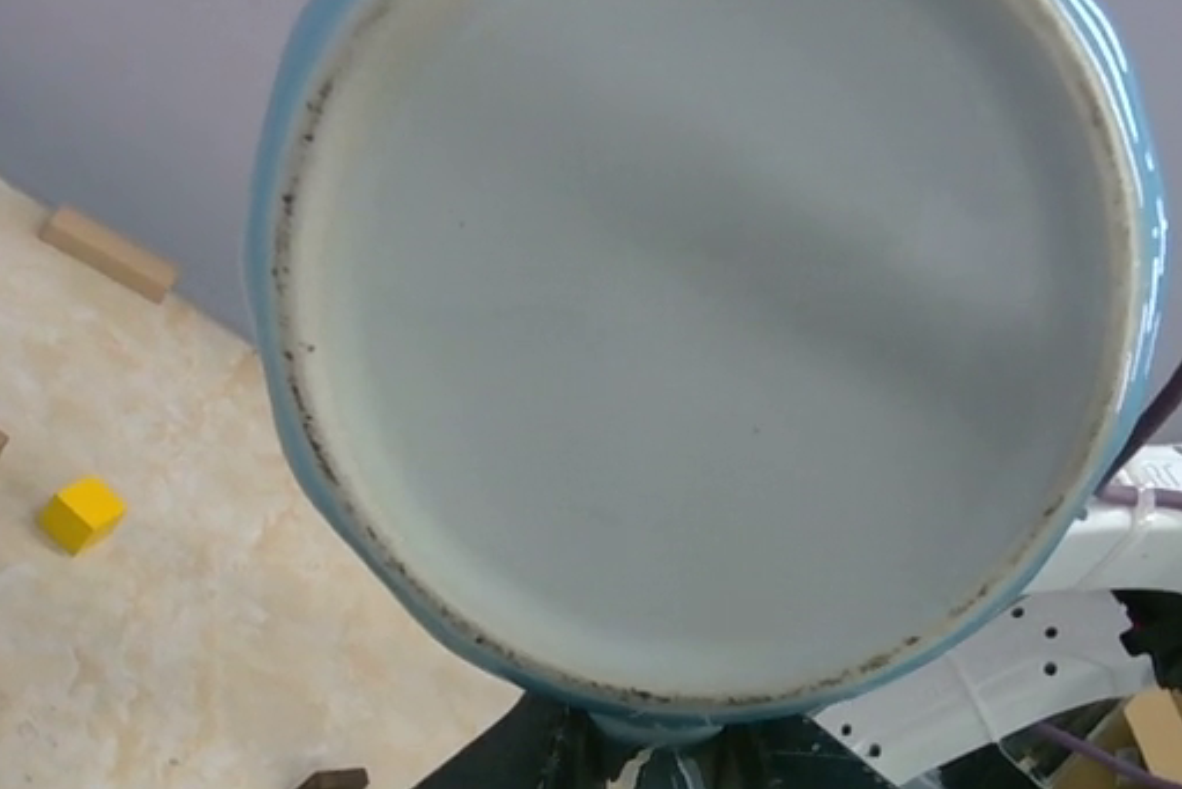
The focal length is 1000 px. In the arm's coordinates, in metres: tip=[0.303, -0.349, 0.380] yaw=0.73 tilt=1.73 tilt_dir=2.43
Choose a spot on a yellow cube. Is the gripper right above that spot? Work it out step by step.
Yellow cube: pixel (84, 512)
Where the gripper would land: below the image
Gap right in the image ≈ -0.102 m
Gap up in the image ≈ 0.286 m
Image right, in the arm's axes = (cos(yaw), sin(yaw)) = (cos(0.73), sin(0.73)) = (0.745, 0.667)
Image up, in the arm's axes = (-sin(yaw), cos(yaw)) = (-0.667, 0.745)
Move = gap right × image right + gap up × image up = -0.102 × (0.745, 0.667) + 0.286 × (-0.667, 0.745) = (-0.267, 0.145) m
New position = tip + move = (0.303, -0.349) + (-0.267, 0.145) = (0.036, -0.204) m
Length of the move = √((-0.267)² + 0.145²) = 0.304 m
Lined up (within 0.02 m)? 0.304 ≥ 0.02, so no
